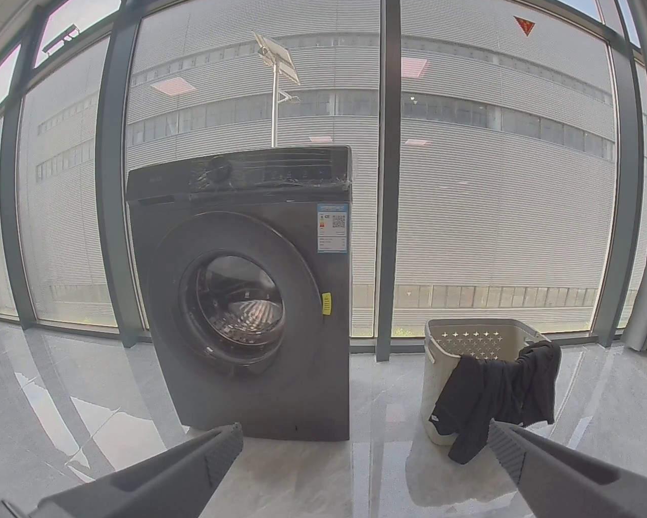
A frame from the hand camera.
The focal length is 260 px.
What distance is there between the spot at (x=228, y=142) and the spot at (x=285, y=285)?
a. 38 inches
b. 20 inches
a
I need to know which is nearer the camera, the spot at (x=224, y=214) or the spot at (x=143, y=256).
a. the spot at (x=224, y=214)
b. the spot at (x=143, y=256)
a
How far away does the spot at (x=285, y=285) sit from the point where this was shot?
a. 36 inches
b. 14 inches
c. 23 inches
c
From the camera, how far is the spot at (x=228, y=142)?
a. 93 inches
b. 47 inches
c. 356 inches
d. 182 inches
b
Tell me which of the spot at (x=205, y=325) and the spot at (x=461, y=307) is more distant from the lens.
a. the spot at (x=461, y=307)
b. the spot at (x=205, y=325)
a
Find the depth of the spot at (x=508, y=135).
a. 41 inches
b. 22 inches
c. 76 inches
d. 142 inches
a
